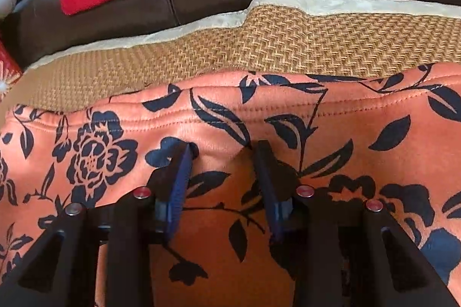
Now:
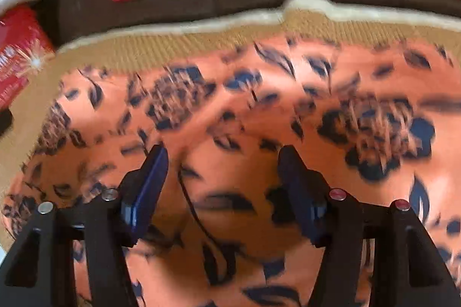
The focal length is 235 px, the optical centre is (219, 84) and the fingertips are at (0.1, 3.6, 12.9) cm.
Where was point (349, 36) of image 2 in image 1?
[333, 35]
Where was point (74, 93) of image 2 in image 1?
[9, 137]
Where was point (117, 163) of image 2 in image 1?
[34, 236]
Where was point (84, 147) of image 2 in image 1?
[15, 205]
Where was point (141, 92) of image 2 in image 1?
[65, 141]
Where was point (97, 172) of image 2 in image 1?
[23, 237]
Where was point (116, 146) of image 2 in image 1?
[37, 212]
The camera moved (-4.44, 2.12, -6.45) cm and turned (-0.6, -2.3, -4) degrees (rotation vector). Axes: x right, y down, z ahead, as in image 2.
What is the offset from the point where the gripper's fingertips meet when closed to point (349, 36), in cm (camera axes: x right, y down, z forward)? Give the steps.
Match in image 1: (333, 35)
Lens distortion: too large to triangulate
Depth ≈ 26.3 cm
Right of the camera ≈ 16.7 cm
Down from the camera ≈ -6.1 cm
From the fingertips = (right, down, depth) − fingertips = (16.7, -6.1, 26.3) − (0.1, 3.6, 12.9) = (16.6, -9.7, 13.4) cm
Between the fingers? no
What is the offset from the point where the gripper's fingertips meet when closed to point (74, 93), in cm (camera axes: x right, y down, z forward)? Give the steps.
Match in image 1: (9, 137)
Lens distortion: too large to triangulate
Depth ≈ 26.1 cm
Right of the camera ≈ -18.6 cm
Down from the camera ≈ 1.1 cm
From the fingertips = (right, down, depth) − fingertips = (-18.6, 1.1, 26.1) − (0.1, 3.6, 12.9) = (-18.7, -2.5, 13.2) cm
Between the fingers? no
